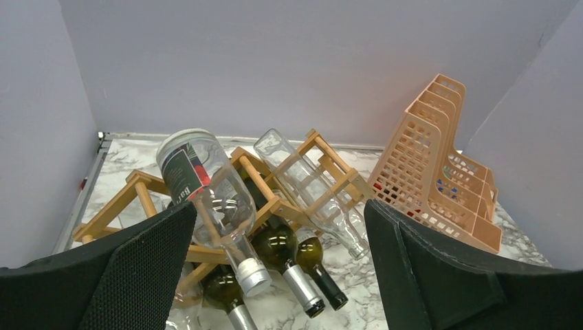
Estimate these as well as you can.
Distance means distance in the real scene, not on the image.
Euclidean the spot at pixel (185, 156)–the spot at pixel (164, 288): 287 millimeters
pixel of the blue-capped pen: Not in frame
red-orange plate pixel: No red-orange plate in this image
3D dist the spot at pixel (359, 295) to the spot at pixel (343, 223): 251 millimeters
